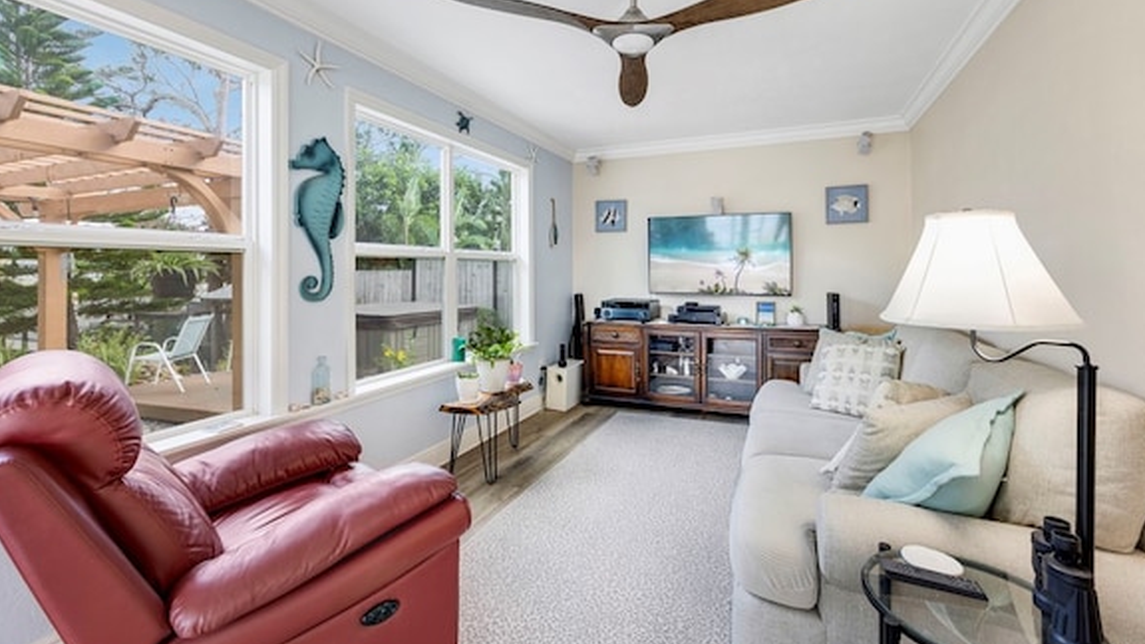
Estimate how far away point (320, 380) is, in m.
2.506
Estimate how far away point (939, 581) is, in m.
1.179
